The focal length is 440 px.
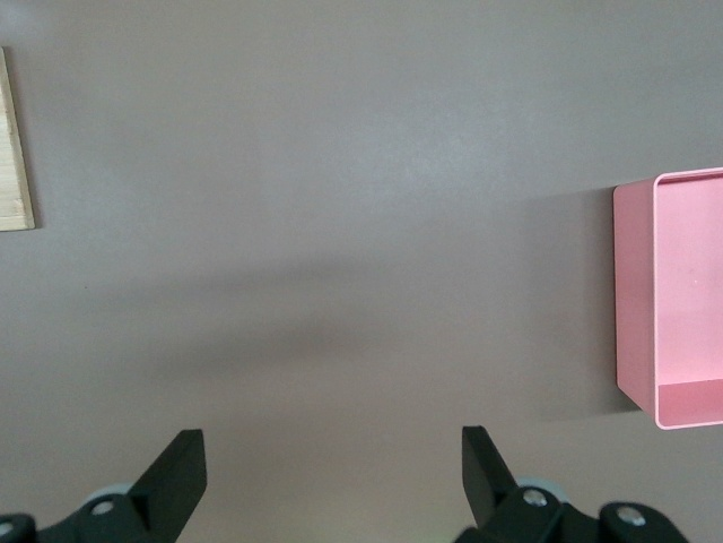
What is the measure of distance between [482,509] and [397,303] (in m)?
0.504

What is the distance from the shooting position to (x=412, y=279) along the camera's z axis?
623 mm

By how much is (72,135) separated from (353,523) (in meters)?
0.699

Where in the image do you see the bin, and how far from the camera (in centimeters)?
(679, 294), 62.4 centimeters

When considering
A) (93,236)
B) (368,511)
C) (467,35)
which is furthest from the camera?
(368,511)

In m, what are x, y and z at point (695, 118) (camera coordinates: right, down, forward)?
(0.450, -0.211, 0.589)

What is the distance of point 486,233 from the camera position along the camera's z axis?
0.613 metres

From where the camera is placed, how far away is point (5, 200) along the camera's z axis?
1.914ft

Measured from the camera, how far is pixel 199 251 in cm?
61.6

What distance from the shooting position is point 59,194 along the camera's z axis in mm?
602

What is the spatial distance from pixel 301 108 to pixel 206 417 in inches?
18.49

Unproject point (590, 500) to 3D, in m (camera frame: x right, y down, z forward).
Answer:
(0.353, 0.355, 0.676)

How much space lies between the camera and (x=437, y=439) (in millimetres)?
660

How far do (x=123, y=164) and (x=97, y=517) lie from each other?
0.601 m

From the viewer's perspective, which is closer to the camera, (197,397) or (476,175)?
(476,175)

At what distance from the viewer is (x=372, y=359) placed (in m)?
0.640

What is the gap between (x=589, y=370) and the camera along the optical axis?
0.644m
